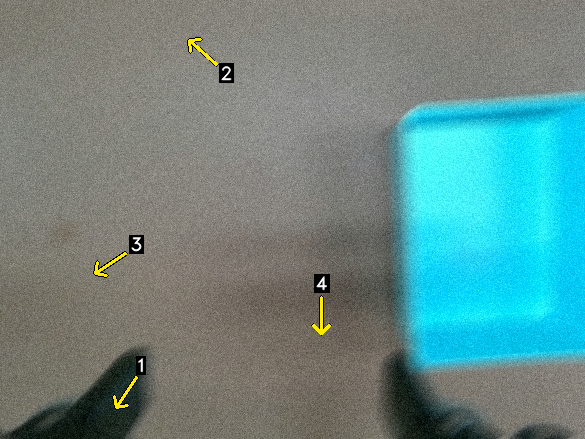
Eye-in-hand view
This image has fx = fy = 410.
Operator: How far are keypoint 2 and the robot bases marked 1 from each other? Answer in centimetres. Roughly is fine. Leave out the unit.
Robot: 53
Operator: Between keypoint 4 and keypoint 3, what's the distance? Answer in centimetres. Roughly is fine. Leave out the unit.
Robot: 35
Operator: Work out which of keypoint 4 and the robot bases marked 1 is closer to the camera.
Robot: robot bases marked 1
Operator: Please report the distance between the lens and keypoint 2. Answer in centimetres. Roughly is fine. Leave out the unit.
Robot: 56
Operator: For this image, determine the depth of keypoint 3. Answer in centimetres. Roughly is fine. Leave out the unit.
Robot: 60
